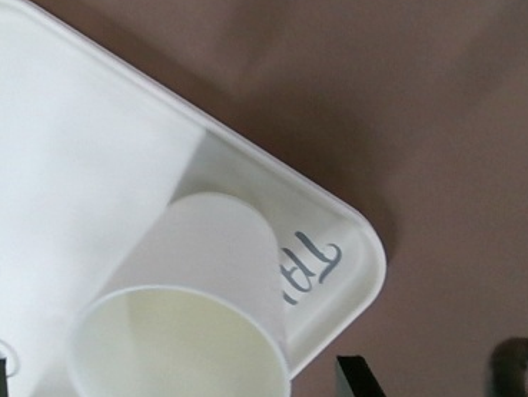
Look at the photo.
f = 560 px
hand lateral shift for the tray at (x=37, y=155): Left by 7 cm.
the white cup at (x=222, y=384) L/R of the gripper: Right.
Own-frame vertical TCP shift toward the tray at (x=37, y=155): Up.
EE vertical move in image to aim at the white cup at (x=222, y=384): Down.
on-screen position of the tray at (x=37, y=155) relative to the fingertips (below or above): Above.
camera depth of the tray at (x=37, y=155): 25 cm.
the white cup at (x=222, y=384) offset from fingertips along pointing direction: 3 cm.
